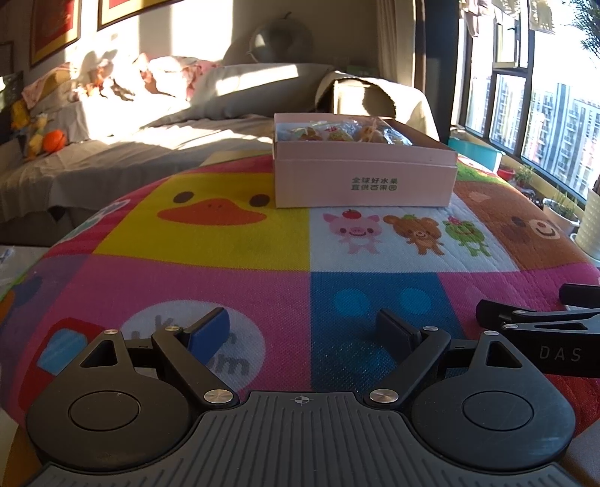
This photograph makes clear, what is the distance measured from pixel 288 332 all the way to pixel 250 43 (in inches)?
59.30

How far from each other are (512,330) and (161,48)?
1888 millimetres

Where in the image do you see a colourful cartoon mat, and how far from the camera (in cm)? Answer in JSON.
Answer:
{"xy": [233, 270], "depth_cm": 19.9}

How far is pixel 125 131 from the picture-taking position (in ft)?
4.096

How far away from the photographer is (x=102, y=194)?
31.93 inches

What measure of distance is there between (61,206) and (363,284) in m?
1.221

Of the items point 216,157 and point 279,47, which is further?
point 279,47

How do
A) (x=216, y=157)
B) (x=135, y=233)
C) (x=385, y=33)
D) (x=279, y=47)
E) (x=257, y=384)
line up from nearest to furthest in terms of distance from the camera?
(x=257, y=384) → (x=135, y=233) → (x=216, y=157) → (x=385, y=33) → (x=279, y=47)

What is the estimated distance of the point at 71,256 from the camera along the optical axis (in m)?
0.196

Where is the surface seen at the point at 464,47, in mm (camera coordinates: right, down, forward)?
(2200, -2699, 2550)

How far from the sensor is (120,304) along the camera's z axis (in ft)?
0.522

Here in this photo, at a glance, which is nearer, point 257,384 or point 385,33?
point 257,384

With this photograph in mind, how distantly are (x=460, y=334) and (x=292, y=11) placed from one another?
160.8 cm

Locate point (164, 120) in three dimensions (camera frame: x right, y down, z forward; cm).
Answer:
(-70.3, -65.9, 122.2)

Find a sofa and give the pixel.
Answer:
(124, 135)

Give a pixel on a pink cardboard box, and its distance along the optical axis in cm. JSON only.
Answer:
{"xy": [363, 182], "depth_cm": 26.7}

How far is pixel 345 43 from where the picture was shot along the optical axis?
1.161 metres

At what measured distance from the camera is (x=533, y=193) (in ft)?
5.669

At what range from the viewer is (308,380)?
5.05 inches

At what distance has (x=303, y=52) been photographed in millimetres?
1149
